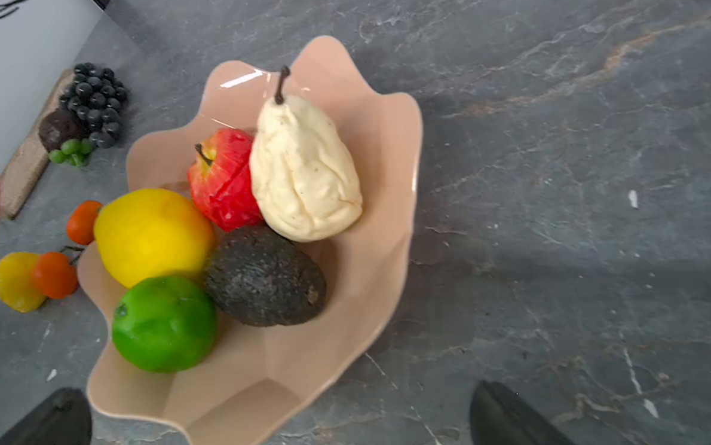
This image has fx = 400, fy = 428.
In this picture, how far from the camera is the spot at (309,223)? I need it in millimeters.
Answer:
The camera is 219 mm from the spot at (309,223).
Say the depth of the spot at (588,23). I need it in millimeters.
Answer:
I'd say 280 mm.
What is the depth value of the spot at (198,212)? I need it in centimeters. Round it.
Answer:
26 cm, roughly.
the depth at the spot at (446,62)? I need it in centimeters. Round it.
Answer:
31 cm from the camera.
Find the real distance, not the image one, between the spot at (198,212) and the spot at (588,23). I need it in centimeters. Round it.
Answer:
The distance is about 28 cm.
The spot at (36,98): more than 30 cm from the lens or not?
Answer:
Yes.
